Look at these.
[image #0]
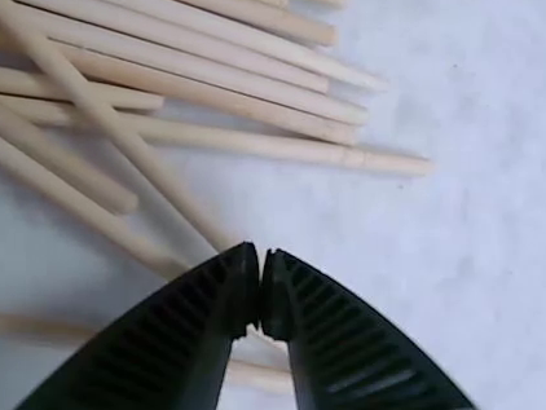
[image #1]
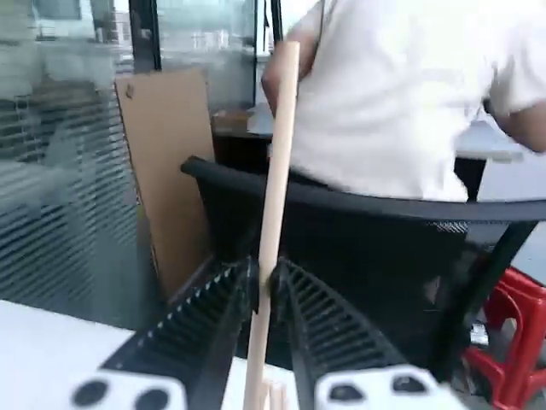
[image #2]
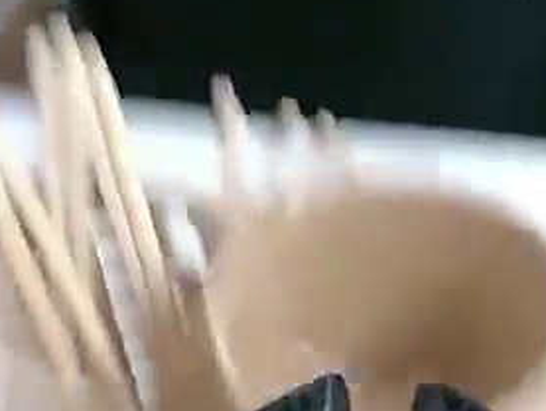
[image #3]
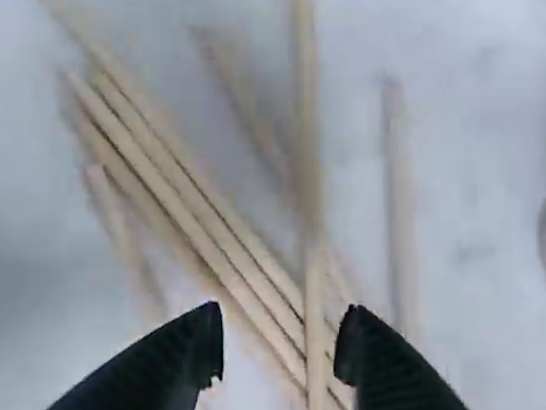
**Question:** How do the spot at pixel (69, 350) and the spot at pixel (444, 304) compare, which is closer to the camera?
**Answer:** the spot at pixel (69, 350)

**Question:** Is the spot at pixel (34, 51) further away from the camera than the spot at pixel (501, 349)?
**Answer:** no

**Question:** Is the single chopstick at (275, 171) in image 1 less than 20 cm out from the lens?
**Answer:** yes

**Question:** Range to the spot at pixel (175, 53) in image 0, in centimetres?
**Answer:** 13.8 cm

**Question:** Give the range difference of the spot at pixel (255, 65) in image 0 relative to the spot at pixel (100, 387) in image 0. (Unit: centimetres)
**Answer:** 5.5 cm

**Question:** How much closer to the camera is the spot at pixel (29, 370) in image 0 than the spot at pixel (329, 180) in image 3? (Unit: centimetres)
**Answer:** 4.0 cm

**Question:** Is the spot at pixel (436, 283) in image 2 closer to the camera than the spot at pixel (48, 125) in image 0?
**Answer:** no

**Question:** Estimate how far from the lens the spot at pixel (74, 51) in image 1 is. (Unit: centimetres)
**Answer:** 96.5 cm

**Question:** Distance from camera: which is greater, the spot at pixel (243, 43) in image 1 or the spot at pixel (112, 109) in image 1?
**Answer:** the spot at pixel (243, 43) in image 1

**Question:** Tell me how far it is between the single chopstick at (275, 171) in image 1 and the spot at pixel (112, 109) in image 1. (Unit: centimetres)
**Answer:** 109.0 cm

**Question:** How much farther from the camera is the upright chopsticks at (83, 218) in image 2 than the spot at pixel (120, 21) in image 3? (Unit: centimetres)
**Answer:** 7.6 cm

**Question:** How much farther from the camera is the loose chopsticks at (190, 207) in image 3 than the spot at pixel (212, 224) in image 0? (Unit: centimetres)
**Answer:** 2.3 cm

